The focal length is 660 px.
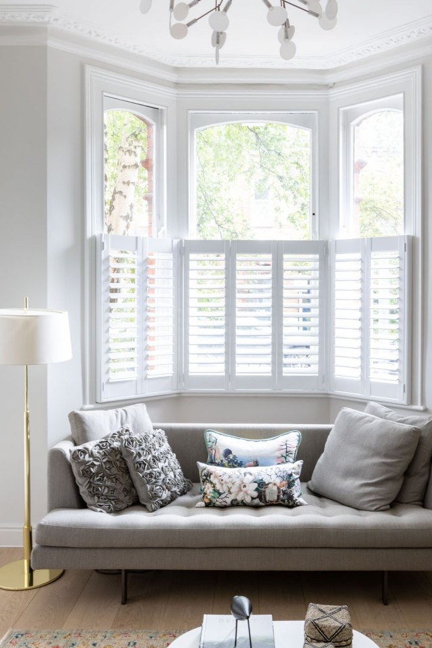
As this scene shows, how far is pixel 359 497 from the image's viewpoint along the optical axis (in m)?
3.35

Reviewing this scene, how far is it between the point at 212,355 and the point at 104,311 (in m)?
0.81

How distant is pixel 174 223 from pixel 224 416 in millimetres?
1367

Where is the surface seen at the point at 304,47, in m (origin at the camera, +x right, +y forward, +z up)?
(0.57, 4.20, 1.76)

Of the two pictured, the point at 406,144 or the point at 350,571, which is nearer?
the point at 350,571

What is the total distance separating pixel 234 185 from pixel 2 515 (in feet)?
8.45

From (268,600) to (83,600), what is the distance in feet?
2.94

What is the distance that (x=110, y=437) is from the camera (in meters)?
3.53

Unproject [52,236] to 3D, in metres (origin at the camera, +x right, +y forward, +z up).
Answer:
(-0.95, 3.95, 0.51)

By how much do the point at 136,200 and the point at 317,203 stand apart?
1222 mm

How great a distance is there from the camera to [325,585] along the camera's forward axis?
3.34 metres

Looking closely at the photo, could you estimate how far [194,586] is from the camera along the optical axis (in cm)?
339

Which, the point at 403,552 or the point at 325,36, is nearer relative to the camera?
the point at 403,552

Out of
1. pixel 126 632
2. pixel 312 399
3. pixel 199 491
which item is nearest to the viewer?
pixel 126 632

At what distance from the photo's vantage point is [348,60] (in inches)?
170

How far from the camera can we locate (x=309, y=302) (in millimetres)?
4451

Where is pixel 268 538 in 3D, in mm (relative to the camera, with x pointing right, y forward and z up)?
(246, 3106, -1002)

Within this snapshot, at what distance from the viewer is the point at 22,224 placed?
155 inches

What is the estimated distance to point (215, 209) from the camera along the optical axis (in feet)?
15.1

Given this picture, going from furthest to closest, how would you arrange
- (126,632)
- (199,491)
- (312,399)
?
1. (312,399)
2. (199,491)
3. (126,632)

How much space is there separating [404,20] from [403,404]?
7.48 ft

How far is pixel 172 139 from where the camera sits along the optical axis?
15.0 feet

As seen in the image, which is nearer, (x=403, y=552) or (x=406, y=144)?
(x=403, y=552)
